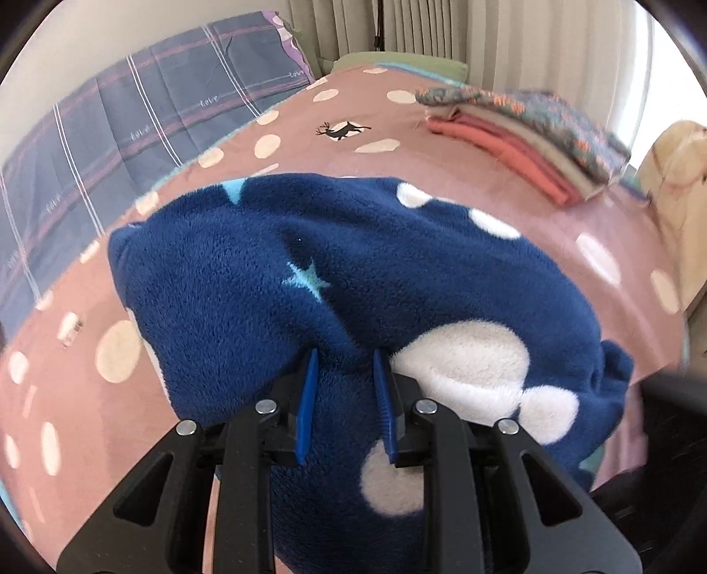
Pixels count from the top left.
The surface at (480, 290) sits 11.3 cm from the camera.
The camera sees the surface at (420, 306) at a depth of 11.6 cm.
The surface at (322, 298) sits 12.4 cm from the camera.
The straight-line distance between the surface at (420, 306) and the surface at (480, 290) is 2.9 cm.
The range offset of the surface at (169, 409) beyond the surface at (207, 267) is 4.5 cm.
